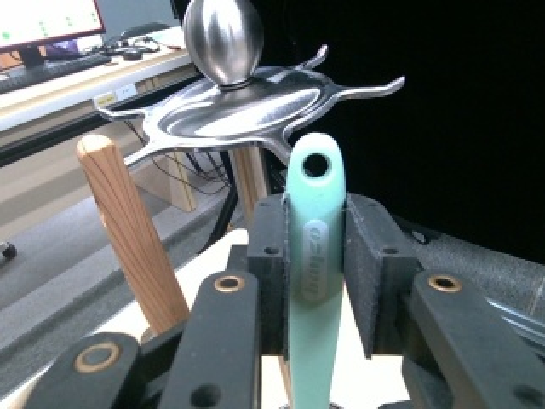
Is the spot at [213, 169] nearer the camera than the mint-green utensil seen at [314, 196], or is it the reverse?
the mint-green utensil seen at [314, 196]
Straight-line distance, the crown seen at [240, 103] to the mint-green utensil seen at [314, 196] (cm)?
roughly 6.3 cm
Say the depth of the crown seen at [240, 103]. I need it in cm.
roughly 14.5 cm
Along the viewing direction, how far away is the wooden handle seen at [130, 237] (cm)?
roughly 13.8 cm
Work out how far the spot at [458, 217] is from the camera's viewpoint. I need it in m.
roughly 1.234 m
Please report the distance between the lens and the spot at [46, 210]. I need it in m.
roughly 1.337 m
